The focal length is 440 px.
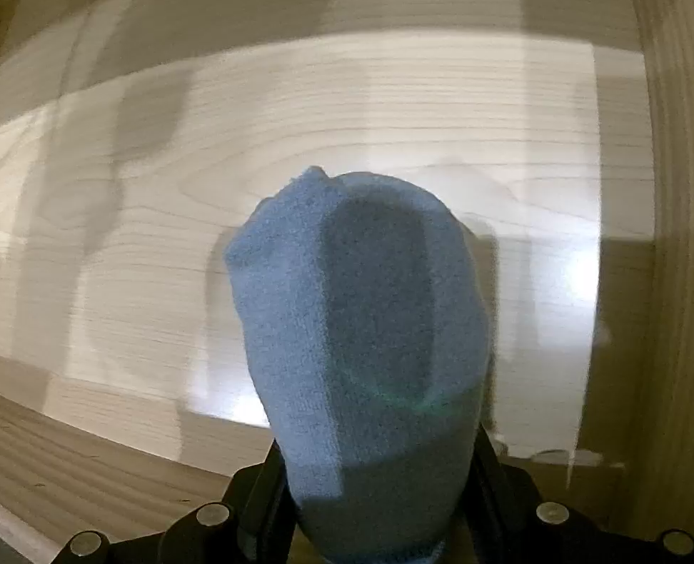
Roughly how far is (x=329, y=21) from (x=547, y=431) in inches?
6.30

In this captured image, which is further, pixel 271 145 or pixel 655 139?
pixel 271 145

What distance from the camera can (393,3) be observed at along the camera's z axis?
13.6 centimetres

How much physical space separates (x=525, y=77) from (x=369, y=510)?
132mm

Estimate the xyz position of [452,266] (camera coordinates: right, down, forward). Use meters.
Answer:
(0.019, -0.003, 0.077)

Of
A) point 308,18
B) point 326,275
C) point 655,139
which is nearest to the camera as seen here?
point 326,275

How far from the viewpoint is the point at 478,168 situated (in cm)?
12.9

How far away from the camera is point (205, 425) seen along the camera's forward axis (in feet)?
0.516

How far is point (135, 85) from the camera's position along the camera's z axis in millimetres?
170

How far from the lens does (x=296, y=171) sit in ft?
0.479

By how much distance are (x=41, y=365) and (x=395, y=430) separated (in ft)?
0.676

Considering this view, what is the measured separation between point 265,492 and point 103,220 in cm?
14.7

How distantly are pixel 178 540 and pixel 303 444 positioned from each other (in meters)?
0.030

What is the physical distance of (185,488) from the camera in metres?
0.145

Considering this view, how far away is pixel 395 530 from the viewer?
81 millimetres

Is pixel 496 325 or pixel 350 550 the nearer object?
pixel 350 550

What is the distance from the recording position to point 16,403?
0.201 m

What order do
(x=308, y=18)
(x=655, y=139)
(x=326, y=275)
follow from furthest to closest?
(x=308, y=18), (x=655, y=139), (x=326, y=275)

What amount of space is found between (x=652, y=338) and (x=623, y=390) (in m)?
0.019

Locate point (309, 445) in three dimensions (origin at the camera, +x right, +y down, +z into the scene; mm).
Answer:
(-7, 29, 76)

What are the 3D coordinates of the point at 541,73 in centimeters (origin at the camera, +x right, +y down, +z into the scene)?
(6.1, -6.9, 12.2)

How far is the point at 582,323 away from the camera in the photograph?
119 millimetres

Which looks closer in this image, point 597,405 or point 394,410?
point 394,410
